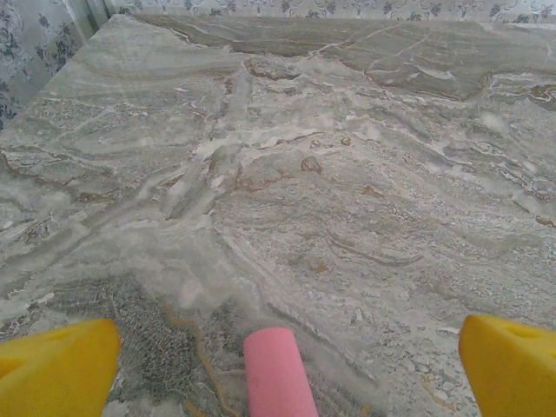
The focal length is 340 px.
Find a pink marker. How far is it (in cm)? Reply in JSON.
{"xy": [281, 393], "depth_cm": 12.2}
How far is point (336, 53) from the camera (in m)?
0.314
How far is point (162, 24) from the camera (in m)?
0.363
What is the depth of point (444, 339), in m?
0.154
